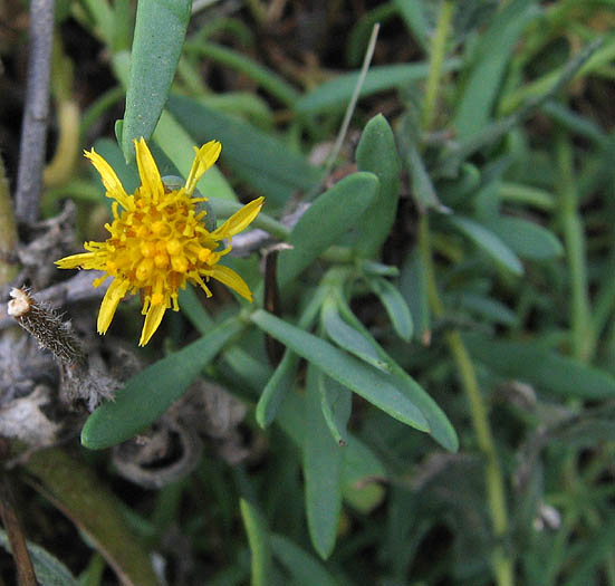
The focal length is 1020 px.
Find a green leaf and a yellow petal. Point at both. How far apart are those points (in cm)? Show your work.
Green leaf: at (319, 471), depth ≈ 10.6 cm
Yellow petal: at (149, 170), depth ≈ 9.2 cm
Gap across the image ≈ 3.3 cm
Depth gap = 10.6 - 9.2 = 1.4 cm
Total distance = √(gap across the image² + depth gap²) = √(3.3² + 1.4²) = 3.6 cm
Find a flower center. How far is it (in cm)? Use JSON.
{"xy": [160, 243], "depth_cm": 9.2}
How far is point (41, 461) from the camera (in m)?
0.11
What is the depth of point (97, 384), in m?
0.10
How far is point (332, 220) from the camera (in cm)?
10.2
